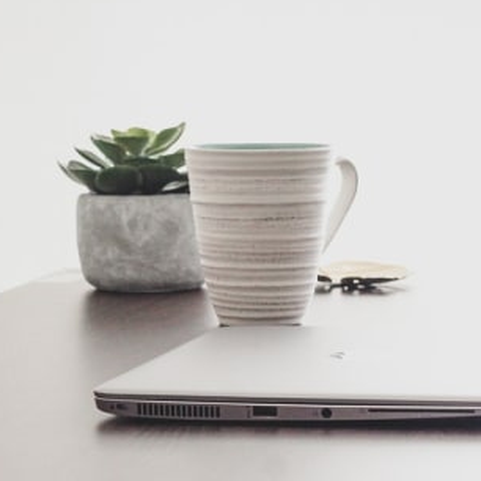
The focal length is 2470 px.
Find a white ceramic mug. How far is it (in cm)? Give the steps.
Location: (266, 223)
Edge pixels: (246, 323), (282, 143)
Span in pixels = √((282 − 246)² + (323 − 143)²) = 184 px
True span ≈ 11.1 cm
Depth = focal length × true span ÷ span in pixels = 2470 × 11.1 ÷ 184 = 149.0 cm
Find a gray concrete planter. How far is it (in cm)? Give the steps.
Location: (137, 242)
Edge pixels: (76, 228), (200, 257)
Span in pixels = √((200 − 76)² + (257 − 228)²) = 127 px
True span ≈ 8.8 cm
Depth = focal length × true span ÷ span in pixels = 2470 × 8.8 ÷ 127 = 171.1 cm
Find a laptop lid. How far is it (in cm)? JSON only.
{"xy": [326, 378], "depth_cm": 130.3}
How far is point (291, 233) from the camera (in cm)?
149.5
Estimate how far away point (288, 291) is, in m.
1.508
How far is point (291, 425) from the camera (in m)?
1.268
